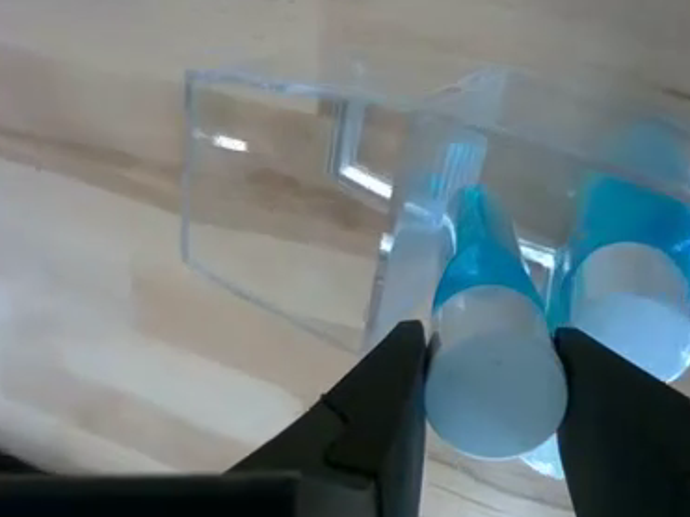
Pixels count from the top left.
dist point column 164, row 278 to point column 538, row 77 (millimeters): 200
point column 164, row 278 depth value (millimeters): 303
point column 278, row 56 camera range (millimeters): 227
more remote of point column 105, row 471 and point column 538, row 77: point column 105, row 471
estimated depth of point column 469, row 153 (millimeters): 206
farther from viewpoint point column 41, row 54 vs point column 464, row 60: point column 41, row 54
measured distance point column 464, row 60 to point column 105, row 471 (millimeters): 339
